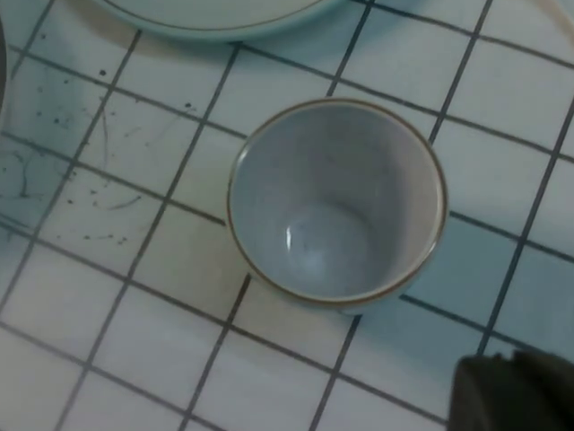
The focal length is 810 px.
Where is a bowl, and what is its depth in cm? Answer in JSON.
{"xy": [338, 192], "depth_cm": 33.1}
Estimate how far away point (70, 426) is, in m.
0.337
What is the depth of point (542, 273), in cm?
32.7
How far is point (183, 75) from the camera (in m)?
0.377
